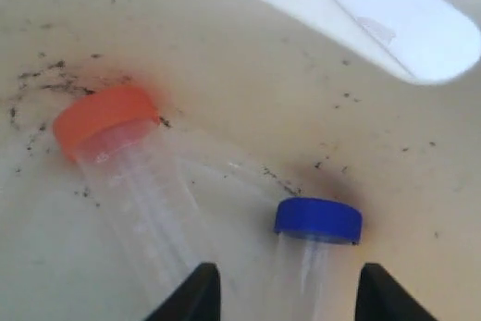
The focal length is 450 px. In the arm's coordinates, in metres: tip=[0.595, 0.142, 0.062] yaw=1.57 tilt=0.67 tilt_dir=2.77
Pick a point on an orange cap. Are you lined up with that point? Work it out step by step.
Orange cap: at (77, 129)
Going straight down, the gripper lands at: (248, 294)
Offset right in the picture ≈ -0.064 m
Offset up in the picture ≈ 0.055 m
Picture right, in the arm's axes = (cos(yaw), sin(yaw)) = (cos(1.57), sin(1.57)) = (0.001, 1.000)
Picture up, in the arm's axes = (-sin(yaw), cos(yaw)) = (-1.000, 0.001)
Move = offset right × picture right + offset up × picture up = -0.064 × (0.001, 1.000) + 0.055 × (-1.000, 0.001) = (-0.055, -0.064) m
Goal = tip + move = (0.595, 0.142) + (-0.055, -0.064) = (0.540, 0.078) m
Distance to move = √((-0.055)² + (-0.064)²) = 0.084 m
Lined up (within 0.02 m)? 0.084 ≥ 0.02, so no
